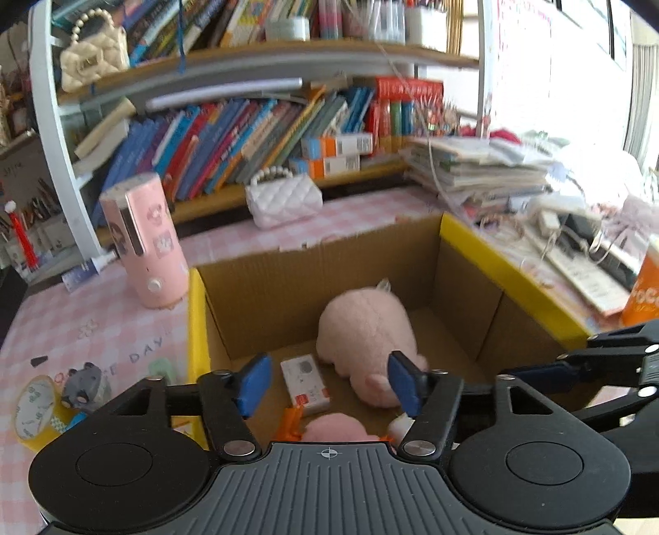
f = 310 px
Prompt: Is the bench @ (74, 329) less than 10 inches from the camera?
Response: nope

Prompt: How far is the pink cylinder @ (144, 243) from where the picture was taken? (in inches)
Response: 12.3 inches

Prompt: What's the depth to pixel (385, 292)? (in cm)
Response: 26.4 centimeters

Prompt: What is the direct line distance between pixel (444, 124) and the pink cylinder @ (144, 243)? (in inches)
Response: 28.0 inches

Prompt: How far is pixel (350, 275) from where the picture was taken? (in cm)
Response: 27.7 centimeters

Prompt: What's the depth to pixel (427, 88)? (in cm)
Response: 65.9 centimeters

